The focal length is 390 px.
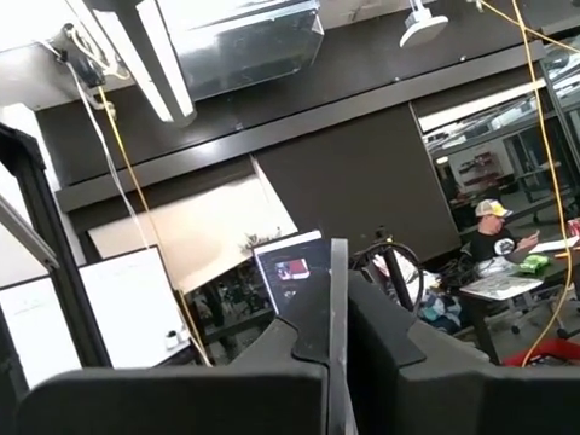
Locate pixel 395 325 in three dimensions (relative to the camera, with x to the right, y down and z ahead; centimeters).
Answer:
(2.0, 2.0, 7.1)

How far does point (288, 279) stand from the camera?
52.80 inches

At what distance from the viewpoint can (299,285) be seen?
1.317 metres

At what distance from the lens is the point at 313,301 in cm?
8.3

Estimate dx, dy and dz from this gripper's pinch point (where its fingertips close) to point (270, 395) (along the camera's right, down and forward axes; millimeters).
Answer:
(-15, -3, -74)

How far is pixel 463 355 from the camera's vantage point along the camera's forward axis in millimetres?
61

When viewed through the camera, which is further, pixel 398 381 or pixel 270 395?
pixel 398 381

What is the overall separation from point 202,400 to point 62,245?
695 millimetres

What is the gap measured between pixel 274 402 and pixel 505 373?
0.069 feet

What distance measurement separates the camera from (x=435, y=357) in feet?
0.197

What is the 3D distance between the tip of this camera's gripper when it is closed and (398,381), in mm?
52

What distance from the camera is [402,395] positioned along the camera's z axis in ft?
0.184

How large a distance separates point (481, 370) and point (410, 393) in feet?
0.061

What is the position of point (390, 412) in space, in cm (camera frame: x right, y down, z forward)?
(1.6, 3.1, 6.1)

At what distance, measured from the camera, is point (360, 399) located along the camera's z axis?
3.09 inches

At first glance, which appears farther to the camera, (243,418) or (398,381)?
(398,381)

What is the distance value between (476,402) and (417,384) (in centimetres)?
1.5

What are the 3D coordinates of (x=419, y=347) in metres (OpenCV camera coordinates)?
(0.021, 0.021, 0.063)

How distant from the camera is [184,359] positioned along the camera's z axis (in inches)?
108.54

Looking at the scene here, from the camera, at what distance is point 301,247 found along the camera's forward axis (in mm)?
1307

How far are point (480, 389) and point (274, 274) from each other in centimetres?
135.6
